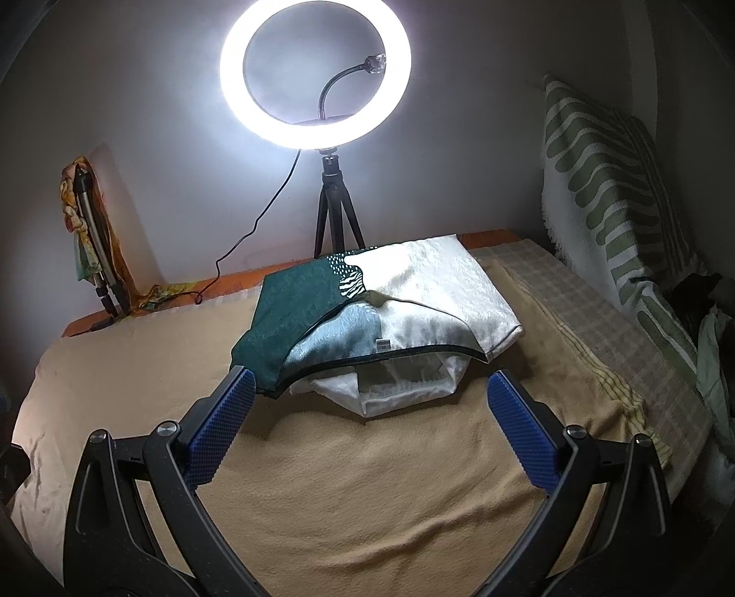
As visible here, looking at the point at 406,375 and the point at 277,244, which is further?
the point at 277,244

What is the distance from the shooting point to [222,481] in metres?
0.206

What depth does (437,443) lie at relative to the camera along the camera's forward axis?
9.11 inches

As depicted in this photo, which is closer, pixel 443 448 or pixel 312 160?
pixel 443 448

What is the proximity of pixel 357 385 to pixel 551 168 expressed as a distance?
635 mm

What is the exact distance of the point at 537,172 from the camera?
546mm

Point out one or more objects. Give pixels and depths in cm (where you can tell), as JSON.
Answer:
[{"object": "checked cloth", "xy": [593, 322], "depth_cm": 34.2}, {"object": "white cloth", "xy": [391, 391], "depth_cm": 26.9}, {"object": "tripod", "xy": [334, 200], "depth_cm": 43.5}, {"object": "green-striped pillow", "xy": [611, 184]}, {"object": "tan blanket", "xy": [359, 496], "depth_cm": 19.8}]

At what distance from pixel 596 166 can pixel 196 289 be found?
2.889ft

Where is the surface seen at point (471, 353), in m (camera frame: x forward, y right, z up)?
(0.279, 0.104, -0.060)

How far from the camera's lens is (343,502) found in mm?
194

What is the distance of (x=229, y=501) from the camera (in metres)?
0.191

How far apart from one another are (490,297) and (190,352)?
0.395 meters

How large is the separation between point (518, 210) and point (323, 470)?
66.2 centimetres

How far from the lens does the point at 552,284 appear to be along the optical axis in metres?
0.428

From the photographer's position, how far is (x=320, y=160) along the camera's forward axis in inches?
18.07

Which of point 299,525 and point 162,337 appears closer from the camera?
point 299,525

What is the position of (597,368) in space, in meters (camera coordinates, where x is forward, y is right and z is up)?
(0.262, 0.282, -0.092)

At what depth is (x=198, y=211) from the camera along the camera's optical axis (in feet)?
1.465
